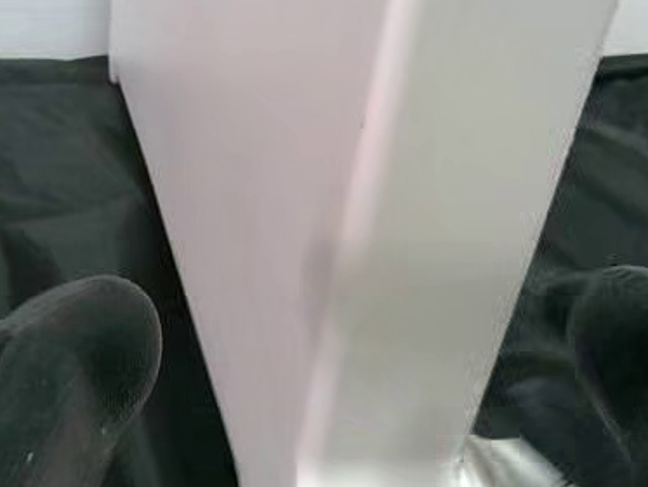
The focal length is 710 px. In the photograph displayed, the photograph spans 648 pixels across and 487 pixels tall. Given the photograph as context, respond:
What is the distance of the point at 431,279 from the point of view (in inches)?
5.06

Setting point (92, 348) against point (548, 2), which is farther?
point (548, 2)

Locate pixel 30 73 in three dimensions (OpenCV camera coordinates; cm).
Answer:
(-20.9, -12.1, 50.1)

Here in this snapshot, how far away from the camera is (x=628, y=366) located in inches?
3.43

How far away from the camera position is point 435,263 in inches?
5.01

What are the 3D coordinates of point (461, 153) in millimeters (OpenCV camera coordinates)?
(23, -15, 120)

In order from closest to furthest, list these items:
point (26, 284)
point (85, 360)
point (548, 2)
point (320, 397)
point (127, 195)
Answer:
1. point (85, 360)
2. point (548, 2)
3. point (320, 397)
4. point (26, 284)
5. point (127, 195)

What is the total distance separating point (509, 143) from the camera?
119 mm

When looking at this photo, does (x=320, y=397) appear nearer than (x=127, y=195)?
Yes

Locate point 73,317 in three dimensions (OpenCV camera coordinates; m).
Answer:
(-0.029, 0.009, 0.082)

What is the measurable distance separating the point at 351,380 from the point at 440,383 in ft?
0.059

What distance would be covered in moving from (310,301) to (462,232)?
0.122ft

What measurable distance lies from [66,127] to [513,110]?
1.257 ft

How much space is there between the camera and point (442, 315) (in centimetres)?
13.2

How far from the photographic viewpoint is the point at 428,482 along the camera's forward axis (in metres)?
0.160

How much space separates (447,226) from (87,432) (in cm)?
7.2

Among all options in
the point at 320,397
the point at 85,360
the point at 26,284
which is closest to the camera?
the point at 85,360

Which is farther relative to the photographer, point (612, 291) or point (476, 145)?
point (476, 145)

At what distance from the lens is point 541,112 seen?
0.117m

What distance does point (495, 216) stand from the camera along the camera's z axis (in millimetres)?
125

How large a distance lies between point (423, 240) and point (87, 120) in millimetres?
381

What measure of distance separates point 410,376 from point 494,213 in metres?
0.037

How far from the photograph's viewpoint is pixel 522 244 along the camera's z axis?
130 mm
